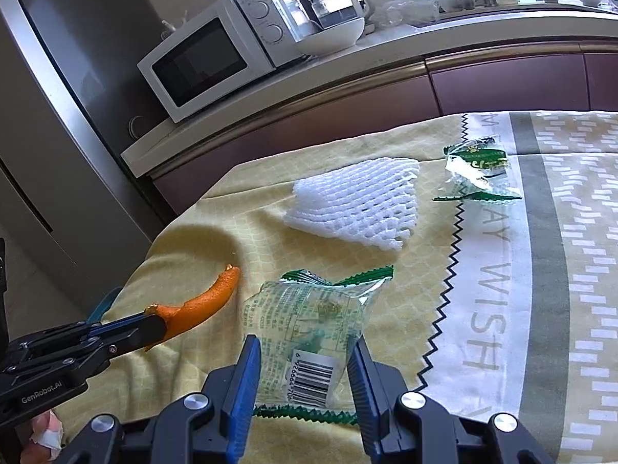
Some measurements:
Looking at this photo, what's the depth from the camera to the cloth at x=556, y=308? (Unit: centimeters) That's 11.9 cm.
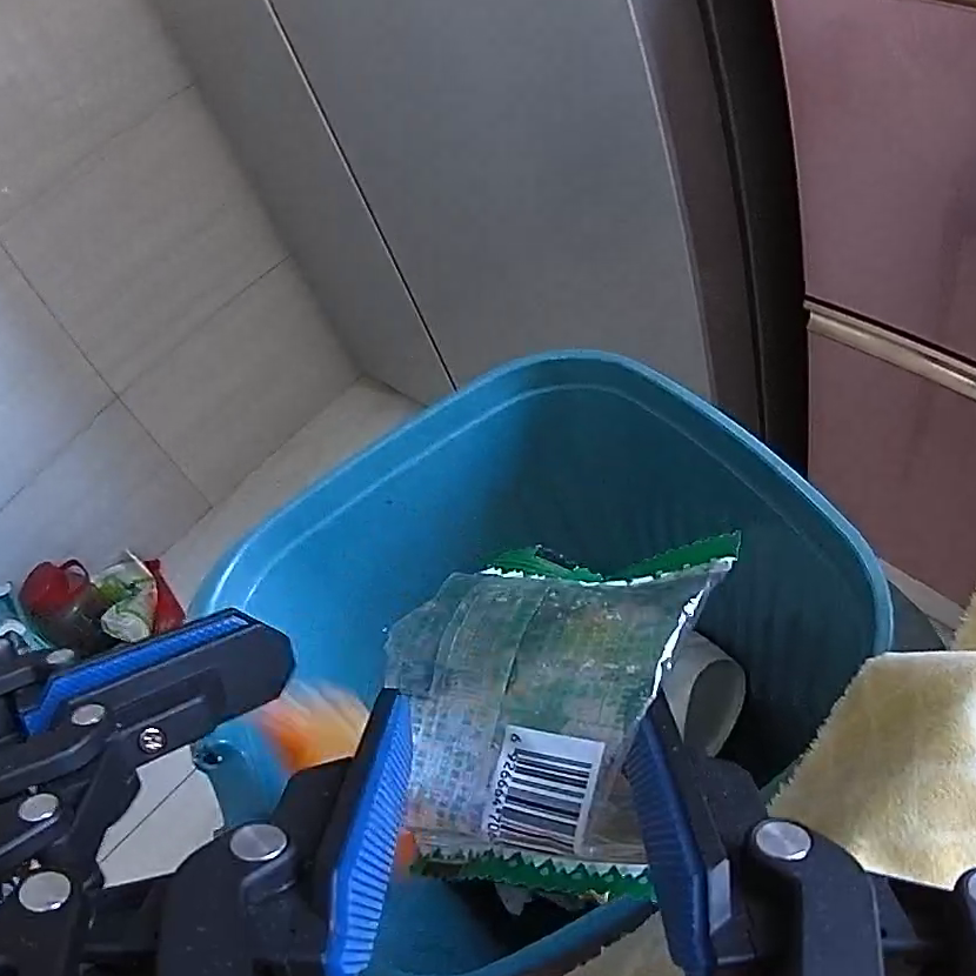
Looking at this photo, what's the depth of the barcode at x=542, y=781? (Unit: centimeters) That's 11.2 cm.
